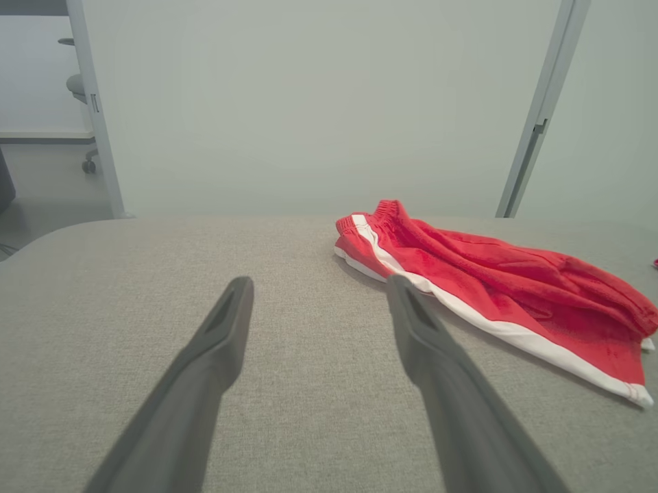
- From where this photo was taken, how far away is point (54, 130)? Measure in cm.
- Approximately 234.2 cm.
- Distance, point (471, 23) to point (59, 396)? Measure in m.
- Approximately 0.898 m.
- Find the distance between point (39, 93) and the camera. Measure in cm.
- Approximately 222.2 cm.
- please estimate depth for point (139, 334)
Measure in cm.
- Approximately 27.3 cm.
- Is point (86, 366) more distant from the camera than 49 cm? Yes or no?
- No.
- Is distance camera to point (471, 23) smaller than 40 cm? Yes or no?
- No.
